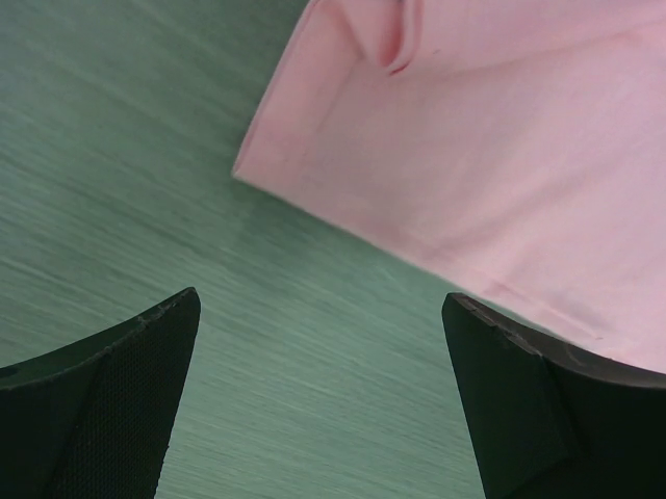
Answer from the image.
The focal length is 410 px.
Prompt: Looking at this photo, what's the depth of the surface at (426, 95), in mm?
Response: The camera is 156 millimetres from the surface at (426, 95).

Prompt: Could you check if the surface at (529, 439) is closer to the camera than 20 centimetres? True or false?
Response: true

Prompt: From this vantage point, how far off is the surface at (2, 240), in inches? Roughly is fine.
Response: Roughly 6 inches.

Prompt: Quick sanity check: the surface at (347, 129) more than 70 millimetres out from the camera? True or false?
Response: true

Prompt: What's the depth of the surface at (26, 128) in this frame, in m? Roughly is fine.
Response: 0.14 metres or so.

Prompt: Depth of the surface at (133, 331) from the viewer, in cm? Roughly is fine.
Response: The camera is 10 centimetres from the surface at (133, 331).

